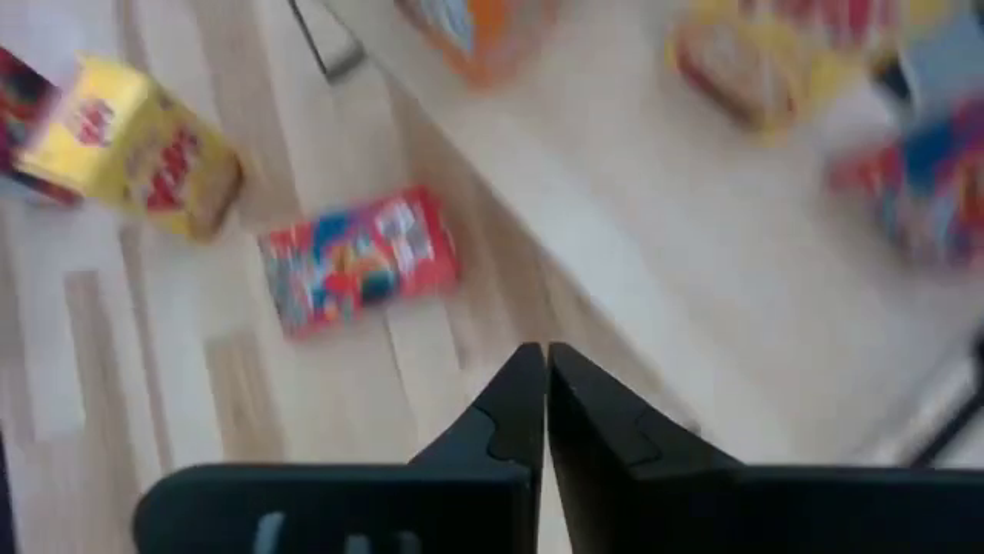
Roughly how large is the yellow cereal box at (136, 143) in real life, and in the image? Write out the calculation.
Real size ≈ 12.0 cm
Edges: (54, 110), (239, 185)
Apparent size = √((239 − 54)² + (185 − 110)²) = 200 px
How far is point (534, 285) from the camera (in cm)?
38.3
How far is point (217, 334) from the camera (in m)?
0.36
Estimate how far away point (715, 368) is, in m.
0.23
